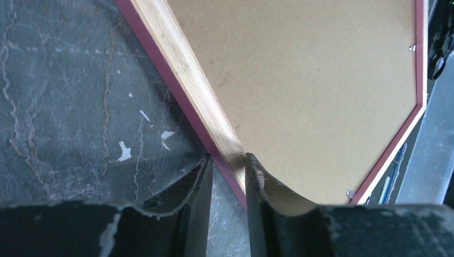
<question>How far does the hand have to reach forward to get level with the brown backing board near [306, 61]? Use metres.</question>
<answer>It's 0.08 metres.</answer>
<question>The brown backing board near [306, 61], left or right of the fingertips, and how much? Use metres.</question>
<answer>0.06 metres right or so.</answer>
